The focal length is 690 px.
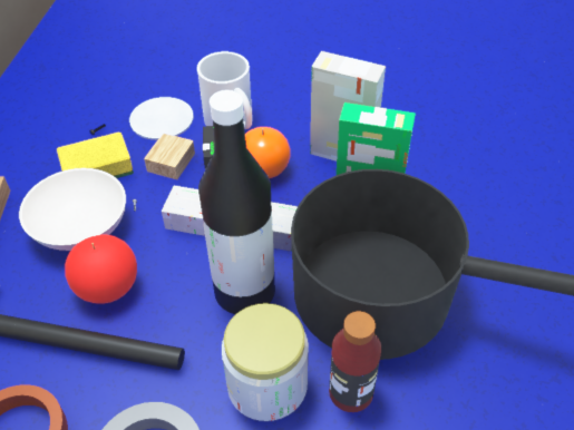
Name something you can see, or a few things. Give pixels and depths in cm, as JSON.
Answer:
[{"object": "bottle", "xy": [354, 363], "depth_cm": 67.4}, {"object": "coaster", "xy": [161, 118], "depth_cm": 106.9}, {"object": "bowl", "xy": [73, 207], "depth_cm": 94.7}]

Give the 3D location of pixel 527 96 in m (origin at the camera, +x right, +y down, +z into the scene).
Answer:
(0.392, -0.193, 1.104)

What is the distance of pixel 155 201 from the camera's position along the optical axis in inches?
37.79

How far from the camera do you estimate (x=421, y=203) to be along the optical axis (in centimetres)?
84.1

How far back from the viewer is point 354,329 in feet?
2.160

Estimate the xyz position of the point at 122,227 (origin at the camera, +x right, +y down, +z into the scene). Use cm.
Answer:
(-22.1, 1.7, 92.8)

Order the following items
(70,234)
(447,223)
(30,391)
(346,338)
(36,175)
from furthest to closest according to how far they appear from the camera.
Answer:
(36,175), (70,234), (447,223), (30,391), (346,338)

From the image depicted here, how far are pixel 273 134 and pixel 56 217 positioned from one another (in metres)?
0.315

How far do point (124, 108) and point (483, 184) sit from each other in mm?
565

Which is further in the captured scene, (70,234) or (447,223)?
(70,234)

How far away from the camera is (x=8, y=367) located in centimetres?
79.3

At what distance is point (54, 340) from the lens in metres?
0.791

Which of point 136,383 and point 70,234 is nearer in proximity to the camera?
point 136,383

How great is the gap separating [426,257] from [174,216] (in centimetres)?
33.2

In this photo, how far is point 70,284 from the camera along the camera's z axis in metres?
0.811

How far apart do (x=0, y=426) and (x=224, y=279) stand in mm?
284

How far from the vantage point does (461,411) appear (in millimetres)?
748

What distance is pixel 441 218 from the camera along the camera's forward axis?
0.825 meters
